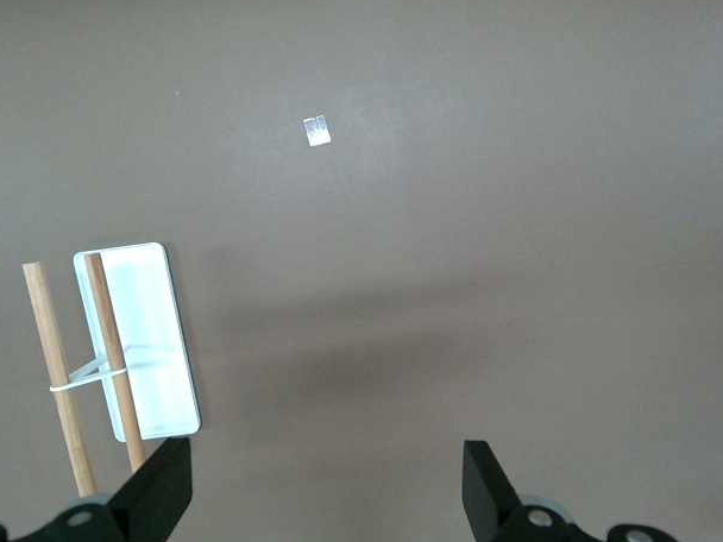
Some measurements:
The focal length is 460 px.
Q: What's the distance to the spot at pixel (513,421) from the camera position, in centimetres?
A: 57.5cm
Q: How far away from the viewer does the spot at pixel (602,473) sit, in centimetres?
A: 58.9cm
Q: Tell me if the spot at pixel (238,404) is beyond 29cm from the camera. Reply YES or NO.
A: YES
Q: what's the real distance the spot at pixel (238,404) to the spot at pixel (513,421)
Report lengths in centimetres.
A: 34.3cm
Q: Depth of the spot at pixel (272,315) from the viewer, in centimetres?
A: 54.8cm
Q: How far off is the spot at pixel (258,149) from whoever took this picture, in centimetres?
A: 51.9cm
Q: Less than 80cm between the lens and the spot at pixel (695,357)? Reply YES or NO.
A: YES
